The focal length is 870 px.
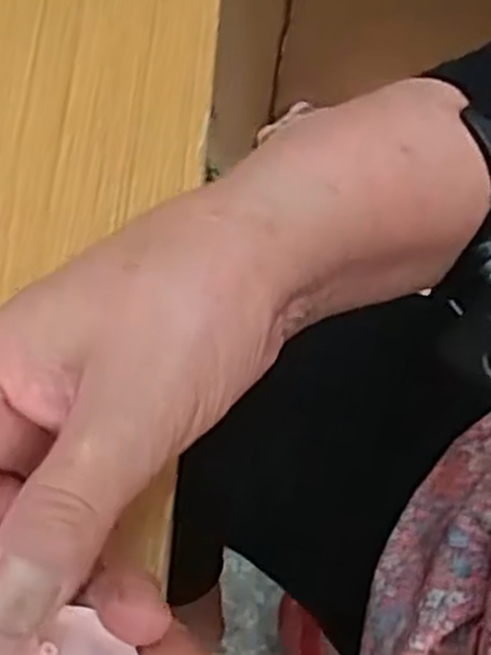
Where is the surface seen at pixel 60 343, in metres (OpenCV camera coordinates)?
(-0.046, 0.004, 0.210)

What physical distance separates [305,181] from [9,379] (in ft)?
0.313

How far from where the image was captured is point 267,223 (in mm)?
228

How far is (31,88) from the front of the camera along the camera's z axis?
40.3cm

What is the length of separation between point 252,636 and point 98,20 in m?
0.801

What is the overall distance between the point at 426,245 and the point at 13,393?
0.134 meters

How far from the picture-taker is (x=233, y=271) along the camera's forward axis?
21.8 centimetres

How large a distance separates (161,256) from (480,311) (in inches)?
4.35

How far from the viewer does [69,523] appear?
191mm

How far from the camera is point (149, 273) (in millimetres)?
214

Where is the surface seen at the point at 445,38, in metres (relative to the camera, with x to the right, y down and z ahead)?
(0.249, -0.364, 1.171)

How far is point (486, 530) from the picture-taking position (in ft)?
1.188

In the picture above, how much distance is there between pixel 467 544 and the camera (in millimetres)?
360

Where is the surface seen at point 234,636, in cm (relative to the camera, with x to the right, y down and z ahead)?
(-1.4, 37.3, 102.6)

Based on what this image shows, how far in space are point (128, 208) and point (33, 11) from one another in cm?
11.6

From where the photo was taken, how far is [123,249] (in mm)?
221

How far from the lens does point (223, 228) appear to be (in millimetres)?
224
